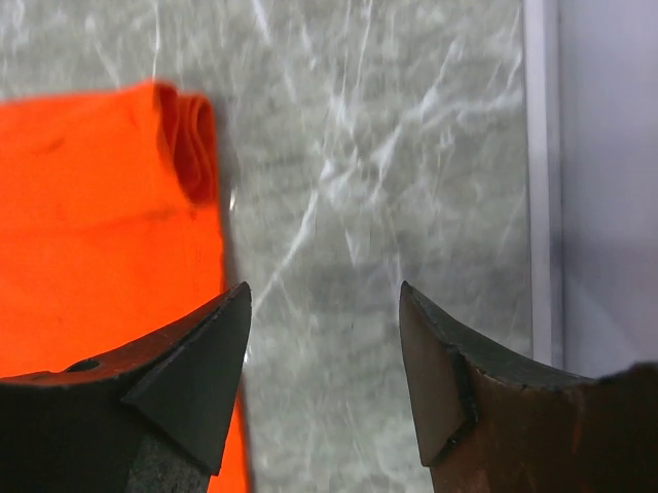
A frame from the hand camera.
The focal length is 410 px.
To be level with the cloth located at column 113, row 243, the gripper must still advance 4 cm.
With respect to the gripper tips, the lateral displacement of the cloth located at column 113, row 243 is 10 cm to the left.
